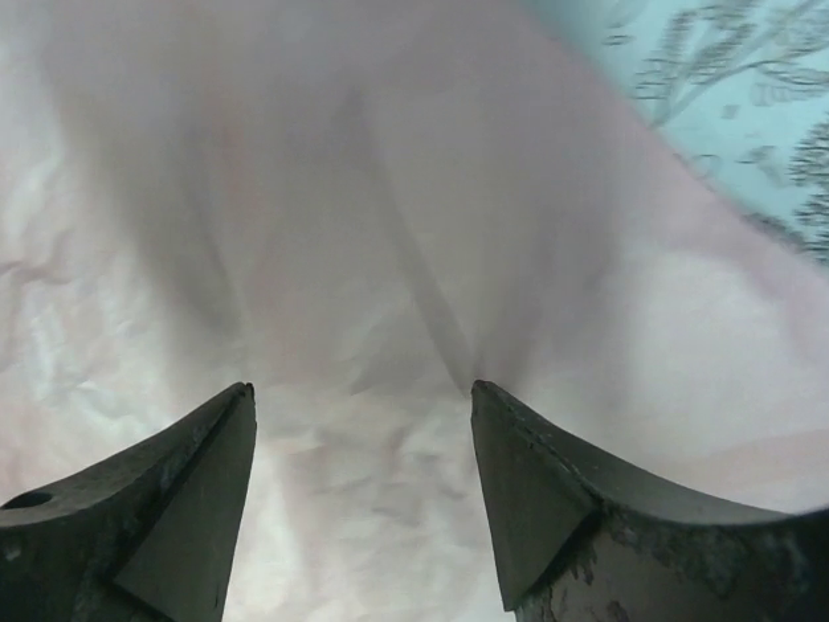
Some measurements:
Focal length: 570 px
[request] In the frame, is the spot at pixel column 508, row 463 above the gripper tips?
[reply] No.
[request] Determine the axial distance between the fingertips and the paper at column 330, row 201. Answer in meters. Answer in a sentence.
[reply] The paper at column 330, row 201 is 0.035 meters ahead.
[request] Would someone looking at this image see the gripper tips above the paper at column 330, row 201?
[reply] No.
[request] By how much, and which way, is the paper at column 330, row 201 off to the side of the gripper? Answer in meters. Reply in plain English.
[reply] For the paper at column 330, row 201: 0.008 meters to the left.
